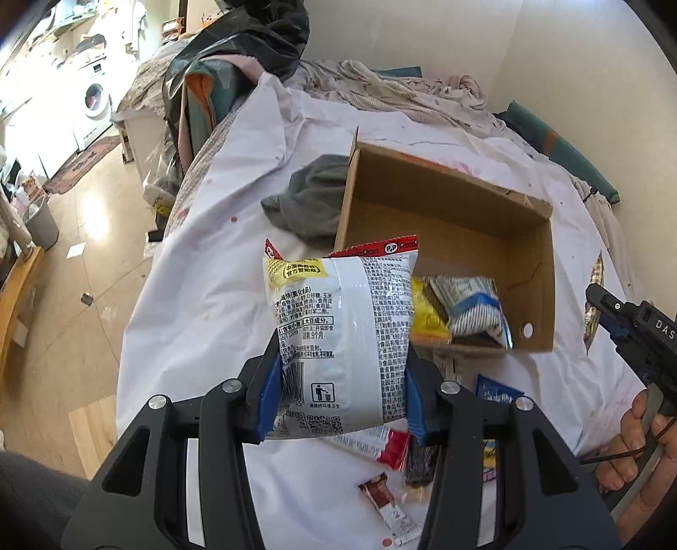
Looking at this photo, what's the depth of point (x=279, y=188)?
about 42.1 cm
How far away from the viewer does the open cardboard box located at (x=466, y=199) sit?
about 29.1 cm
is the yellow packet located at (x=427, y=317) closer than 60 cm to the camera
yes
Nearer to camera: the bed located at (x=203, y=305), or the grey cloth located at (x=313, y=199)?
the bed
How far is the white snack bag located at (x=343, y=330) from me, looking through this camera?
about 9.3 cm
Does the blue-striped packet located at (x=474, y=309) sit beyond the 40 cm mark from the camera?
no
